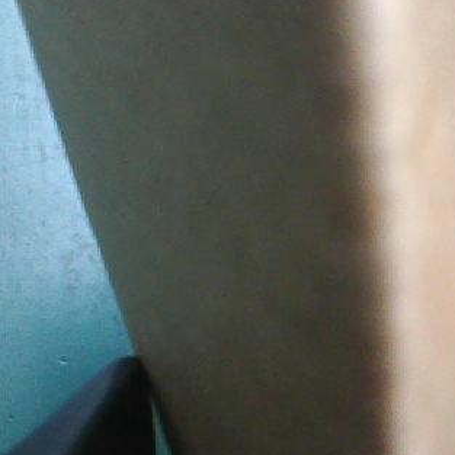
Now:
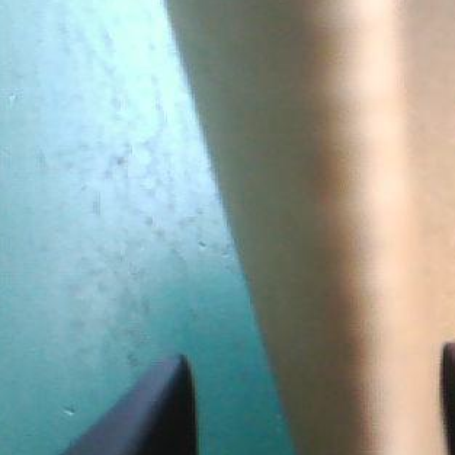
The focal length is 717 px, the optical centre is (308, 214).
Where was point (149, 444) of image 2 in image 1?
on the gripper
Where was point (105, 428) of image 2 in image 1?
on the gripper
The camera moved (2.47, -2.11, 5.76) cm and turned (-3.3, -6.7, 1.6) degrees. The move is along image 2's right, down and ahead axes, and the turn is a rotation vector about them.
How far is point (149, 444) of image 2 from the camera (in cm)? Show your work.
Match in image 1: it moves with the camera, so can't triangulate
Depth by eye ~ 9.1 cm
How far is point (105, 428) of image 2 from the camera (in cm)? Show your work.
Match in image 1: it moves with the camera, so can't triangulate
Depth by eye ~ 9.2 cm
